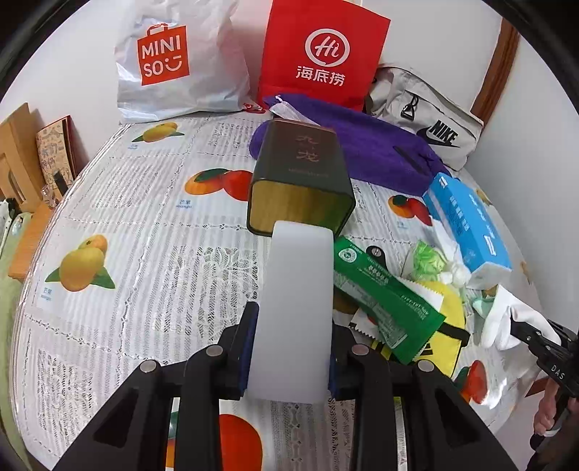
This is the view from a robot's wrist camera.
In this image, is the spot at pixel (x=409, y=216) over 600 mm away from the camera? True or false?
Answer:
false
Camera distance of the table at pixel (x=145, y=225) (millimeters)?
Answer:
about 179 mm
